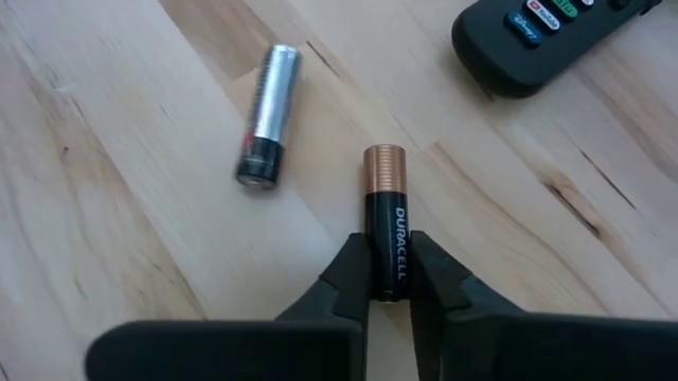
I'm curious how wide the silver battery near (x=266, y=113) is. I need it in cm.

1.2 centimetres

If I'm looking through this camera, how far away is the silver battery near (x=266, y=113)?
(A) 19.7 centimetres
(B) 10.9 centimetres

(B)

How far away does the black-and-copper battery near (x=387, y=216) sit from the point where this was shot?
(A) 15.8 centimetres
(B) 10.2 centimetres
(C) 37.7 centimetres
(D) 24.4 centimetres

(B)

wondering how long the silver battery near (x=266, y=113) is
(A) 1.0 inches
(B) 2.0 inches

(B)

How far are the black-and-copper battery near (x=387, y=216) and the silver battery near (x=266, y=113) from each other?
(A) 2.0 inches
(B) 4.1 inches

(A)

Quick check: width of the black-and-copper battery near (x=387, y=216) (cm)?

1.3 centimetres

